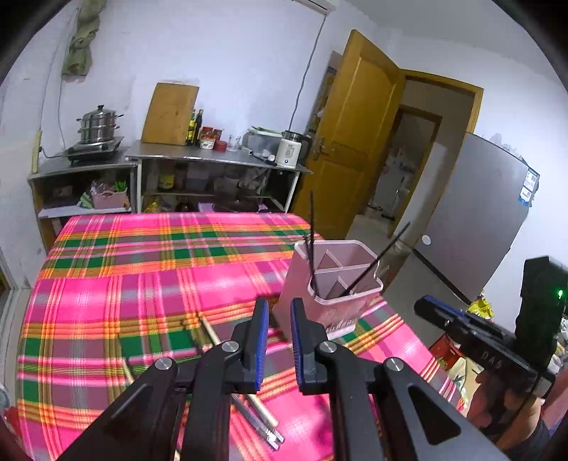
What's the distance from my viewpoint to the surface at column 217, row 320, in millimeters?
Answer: 329 mm
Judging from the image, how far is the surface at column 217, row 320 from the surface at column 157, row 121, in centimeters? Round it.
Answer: 145 cm
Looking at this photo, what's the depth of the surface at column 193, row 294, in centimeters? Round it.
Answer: 35 cm
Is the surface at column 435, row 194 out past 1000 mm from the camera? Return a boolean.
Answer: true
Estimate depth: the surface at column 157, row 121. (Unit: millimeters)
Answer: 1111 mm
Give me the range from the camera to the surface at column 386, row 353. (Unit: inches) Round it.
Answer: 14 in
